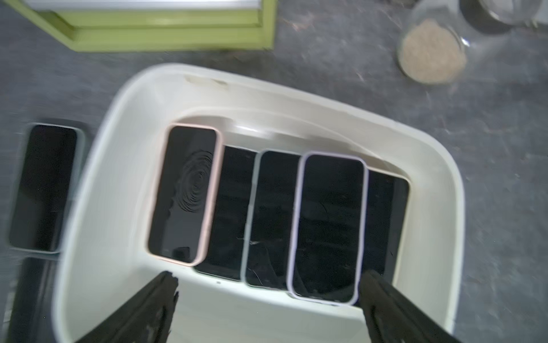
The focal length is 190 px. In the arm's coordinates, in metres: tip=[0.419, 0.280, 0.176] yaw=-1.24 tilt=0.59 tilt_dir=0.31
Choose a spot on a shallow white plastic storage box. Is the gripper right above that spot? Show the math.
Shallow white plastic storage box: at (265, 116)
Going straight down, the gripper lands at: (268, 232)
Offset right in the image ≈ -0.003 m
Offset up in the image ≈ 0.130 m
Image right, in the arm's axes = (cos(yaw), sin(yaw)) = (cos(-1.24), sin(-1.24)) = (0.325, -0.946)
Image up, in the arm's axes = (-sin(yaw), cos(yaw)) = (0.946, 0.325)
Move = offset right × image right + offset up × image up = -0.003 × (0.325, -0.946) + 0.130 × (0.946, 0.325) = (0.122, 0.045) m
New position = tip + move = (0.419, 0.280) + (0.122, 0.045) = (0.541, 0.325) m
Length of the move = √(0.122² + 0.045²) = 0.130 m
Lined up (within 0.02 m)? 0.130 ≥ 0.02, so no
